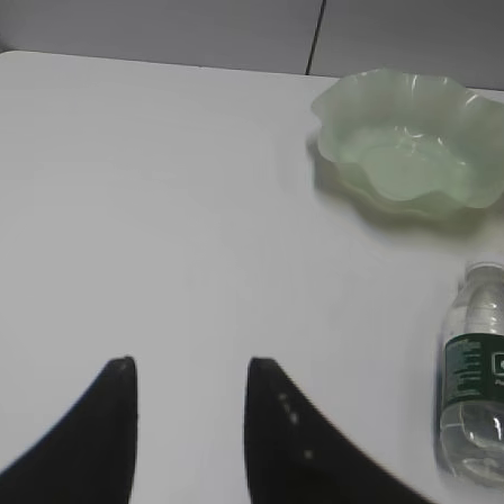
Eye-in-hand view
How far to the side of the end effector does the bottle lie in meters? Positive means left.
-0.179

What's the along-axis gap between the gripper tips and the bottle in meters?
0.175

